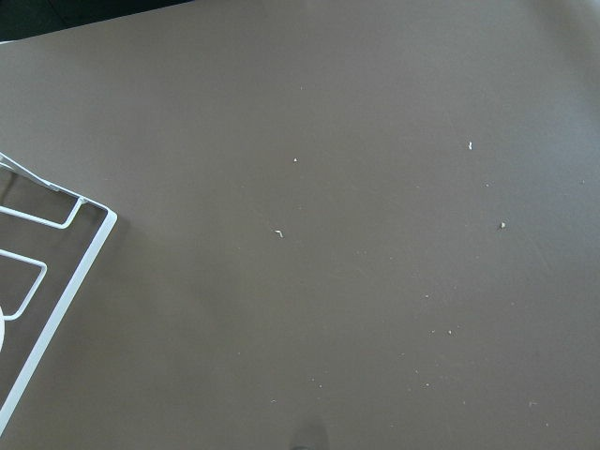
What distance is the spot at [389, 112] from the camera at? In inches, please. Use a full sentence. The spot at [389, 112] is at a depth of 14.7 in.
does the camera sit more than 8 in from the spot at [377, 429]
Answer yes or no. yes
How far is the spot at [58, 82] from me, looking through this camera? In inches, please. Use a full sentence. The spot at [58, 82] is at a depth of 14.9 in.
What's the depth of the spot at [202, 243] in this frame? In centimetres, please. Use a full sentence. Seen from the camera, the spot at [202, 243] lies at a depth of 34.3 cm.
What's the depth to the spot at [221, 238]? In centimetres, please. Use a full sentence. Seen from the camera, the spot at [221, 238] lies at a depth of 34.4 cm.
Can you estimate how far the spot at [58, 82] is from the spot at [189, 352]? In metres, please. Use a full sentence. Measured point to point, the spot at [189, 352] and the spot at [58, 82] are 0.261 m apart.
